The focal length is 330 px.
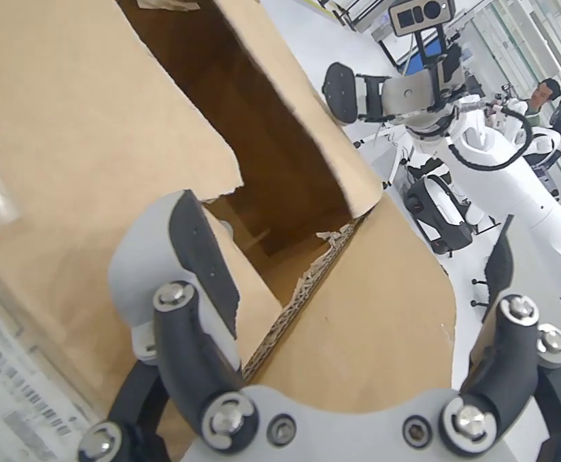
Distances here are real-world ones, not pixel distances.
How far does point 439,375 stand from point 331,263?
4.19 inches

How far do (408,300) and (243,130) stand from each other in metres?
0.266

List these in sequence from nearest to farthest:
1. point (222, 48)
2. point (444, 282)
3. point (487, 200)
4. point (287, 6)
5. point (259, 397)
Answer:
point (259, 397), point (444, 282), point (222, 48), point (487, 200), point (287, 6)

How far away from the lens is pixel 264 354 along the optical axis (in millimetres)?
157

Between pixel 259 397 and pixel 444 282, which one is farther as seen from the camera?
pixel 444 282

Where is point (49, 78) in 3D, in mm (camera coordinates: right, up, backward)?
(-93, 62, -142)

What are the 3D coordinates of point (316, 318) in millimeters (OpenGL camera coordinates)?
(19, -46, -176)

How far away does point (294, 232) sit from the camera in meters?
0.402

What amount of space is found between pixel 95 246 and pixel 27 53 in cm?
8.5

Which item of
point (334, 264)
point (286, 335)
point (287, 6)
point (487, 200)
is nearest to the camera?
point (286, 335)

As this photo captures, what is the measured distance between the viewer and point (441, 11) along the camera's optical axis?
291 mm

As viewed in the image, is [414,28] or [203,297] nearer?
[203,297]

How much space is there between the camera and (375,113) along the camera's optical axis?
1.049ft

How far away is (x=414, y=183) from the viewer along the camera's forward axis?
8.912 feet

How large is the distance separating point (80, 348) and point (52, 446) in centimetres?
6.2

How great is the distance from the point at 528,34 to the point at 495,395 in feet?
27.094

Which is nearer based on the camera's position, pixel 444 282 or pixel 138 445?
pixel 138 445

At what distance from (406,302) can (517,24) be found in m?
8.115

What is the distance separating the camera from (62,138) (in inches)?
5.35

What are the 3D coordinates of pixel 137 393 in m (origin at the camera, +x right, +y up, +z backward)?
(-0.034, -0.039, -0.087)

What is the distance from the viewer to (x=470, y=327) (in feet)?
8.618

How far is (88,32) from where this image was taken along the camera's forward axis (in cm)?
16.3

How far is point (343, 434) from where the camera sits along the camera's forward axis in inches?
2.46
